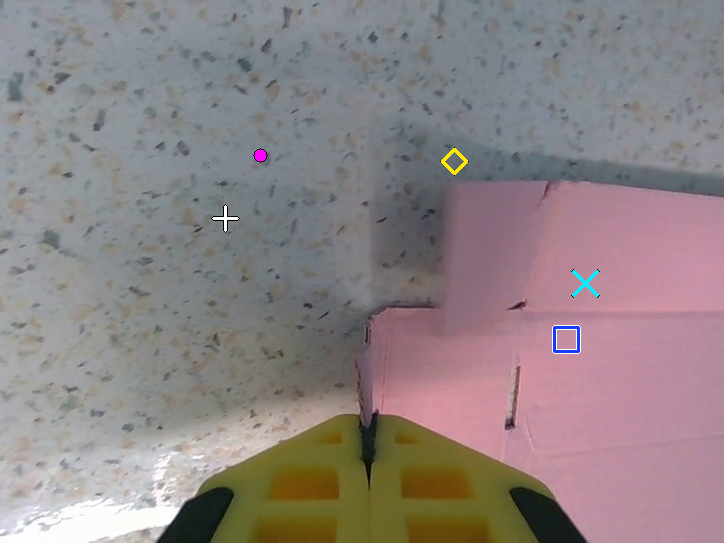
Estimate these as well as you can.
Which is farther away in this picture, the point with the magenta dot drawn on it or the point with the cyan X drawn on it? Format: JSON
{"value": "point with the cyan X drawn on it"}
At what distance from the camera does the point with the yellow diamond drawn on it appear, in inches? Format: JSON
{"value_in": 4.8}
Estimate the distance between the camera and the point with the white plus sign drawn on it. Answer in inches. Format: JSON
{"value_in": 4.2}
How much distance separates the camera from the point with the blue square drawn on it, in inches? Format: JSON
{"value_in": 5.5}
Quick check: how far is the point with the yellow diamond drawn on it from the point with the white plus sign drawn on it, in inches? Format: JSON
{"value_in": 2.5}
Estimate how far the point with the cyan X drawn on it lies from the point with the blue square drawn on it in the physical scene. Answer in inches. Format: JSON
{"value_in": 0.7}
